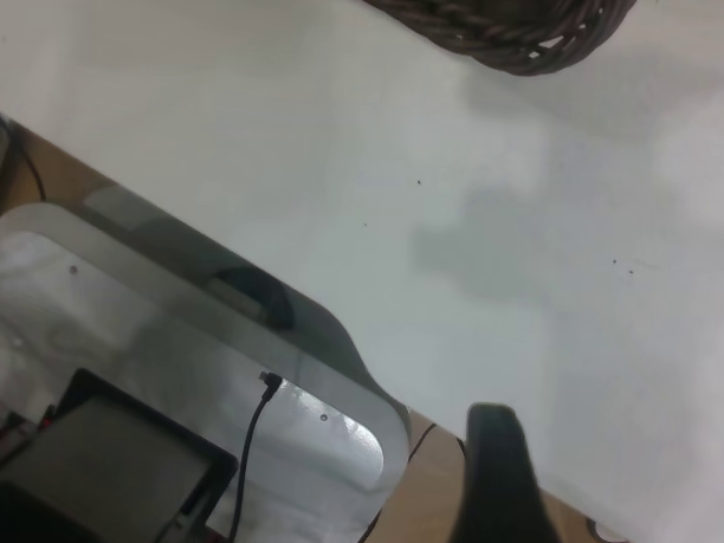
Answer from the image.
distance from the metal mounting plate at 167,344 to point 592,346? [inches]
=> 19.6 in
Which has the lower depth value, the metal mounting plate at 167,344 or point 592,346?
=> point 592,346
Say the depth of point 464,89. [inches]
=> 14.0 in
